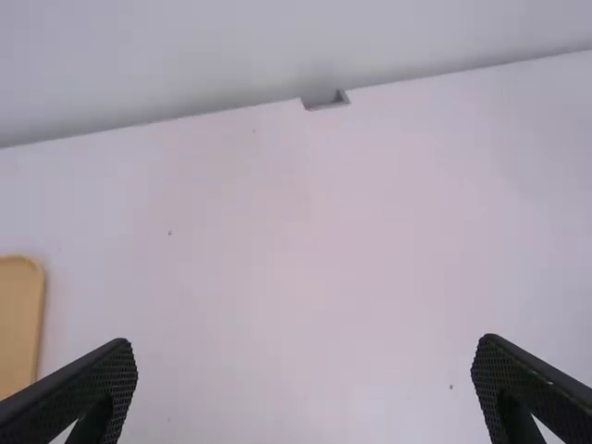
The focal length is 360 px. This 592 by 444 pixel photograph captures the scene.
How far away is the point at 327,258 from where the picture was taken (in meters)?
0.36

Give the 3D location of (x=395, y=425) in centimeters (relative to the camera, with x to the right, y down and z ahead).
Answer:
(7.3, 15.9, 28.5)

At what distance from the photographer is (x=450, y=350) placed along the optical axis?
31.9cm

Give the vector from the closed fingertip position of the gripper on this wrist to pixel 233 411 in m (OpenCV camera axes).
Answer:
(-0.057, 0.114, 0.192)

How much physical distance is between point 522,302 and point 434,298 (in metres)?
0.09

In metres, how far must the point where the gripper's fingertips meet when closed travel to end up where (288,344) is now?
0.23

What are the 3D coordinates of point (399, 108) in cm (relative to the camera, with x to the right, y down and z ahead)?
(13.2, -16.3, 50.1)

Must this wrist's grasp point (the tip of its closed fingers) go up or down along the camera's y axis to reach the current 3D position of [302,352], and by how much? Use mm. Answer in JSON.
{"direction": "down", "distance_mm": 76}

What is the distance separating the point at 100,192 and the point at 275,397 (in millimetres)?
292

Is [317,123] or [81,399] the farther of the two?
[317,123]

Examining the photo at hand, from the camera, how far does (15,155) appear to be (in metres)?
0.43

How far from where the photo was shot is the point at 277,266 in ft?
1.18

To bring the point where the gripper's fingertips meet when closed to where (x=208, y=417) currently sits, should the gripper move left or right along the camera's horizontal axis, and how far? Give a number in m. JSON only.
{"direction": "left", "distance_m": 0.076}

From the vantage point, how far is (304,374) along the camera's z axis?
0.997ft

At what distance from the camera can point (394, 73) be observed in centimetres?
55.3

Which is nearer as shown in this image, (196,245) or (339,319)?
(339,319)

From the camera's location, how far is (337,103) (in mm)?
500

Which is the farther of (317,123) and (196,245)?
(317,123)

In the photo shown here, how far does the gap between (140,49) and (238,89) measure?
0.425 feet

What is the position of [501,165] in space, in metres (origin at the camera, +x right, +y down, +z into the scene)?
(0.246, -0.075, 0.446)

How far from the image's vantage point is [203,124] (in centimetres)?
47.0

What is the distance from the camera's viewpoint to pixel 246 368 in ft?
1.00

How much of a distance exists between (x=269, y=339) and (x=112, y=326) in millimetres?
141

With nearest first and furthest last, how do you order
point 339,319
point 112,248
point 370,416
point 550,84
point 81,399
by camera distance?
point 81,399 < point 370,416 < point 339,319 < point 112,248 < point 550,84

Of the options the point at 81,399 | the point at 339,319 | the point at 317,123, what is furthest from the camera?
the point at 317,123

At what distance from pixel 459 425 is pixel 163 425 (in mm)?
235

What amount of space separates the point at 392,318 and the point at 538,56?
0.57 m
